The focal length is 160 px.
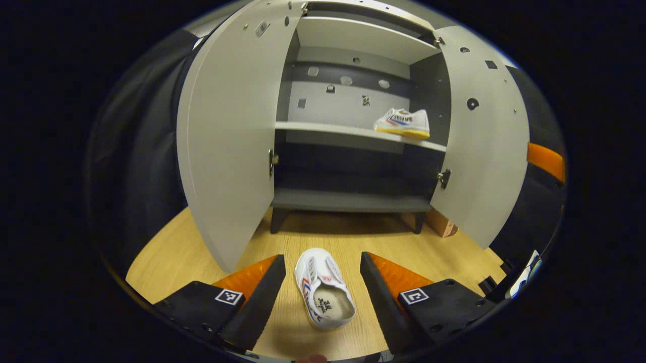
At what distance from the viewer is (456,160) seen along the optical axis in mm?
301

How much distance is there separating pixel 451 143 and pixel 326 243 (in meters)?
0.455

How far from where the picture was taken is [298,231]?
0.432m

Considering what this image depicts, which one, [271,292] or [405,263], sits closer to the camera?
[271,292]

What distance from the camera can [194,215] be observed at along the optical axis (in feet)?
0.383

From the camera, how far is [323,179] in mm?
545

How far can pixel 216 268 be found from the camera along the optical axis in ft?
0.832

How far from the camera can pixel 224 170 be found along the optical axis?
0.507 ft

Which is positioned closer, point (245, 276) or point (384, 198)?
point (245, 276)

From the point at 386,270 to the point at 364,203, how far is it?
32.1cm

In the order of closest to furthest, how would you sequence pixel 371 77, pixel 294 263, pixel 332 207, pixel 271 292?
pixel 271 292
pixel 294 263
pixel 332 207
pixel 371 77

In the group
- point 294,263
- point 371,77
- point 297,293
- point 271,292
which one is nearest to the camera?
point 271,292

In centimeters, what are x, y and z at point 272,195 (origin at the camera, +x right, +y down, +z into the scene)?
(-12.0, 2.8, 37.6)

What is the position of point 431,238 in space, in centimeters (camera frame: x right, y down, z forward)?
(35.3, 19.4, 40.5)

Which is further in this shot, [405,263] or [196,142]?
[405,263]

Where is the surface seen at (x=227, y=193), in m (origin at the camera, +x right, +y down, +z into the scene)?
(-0.111, 0.011, 0.168)

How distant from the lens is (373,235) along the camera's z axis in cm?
43.3

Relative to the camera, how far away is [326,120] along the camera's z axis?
0.599 metres

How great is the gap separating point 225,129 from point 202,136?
0.040 m

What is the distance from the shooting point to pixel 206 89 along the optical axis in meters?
0.085

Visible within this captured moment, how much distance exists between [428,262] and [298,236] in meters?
0.368

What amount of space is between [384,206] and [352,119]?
41.7 centimetres
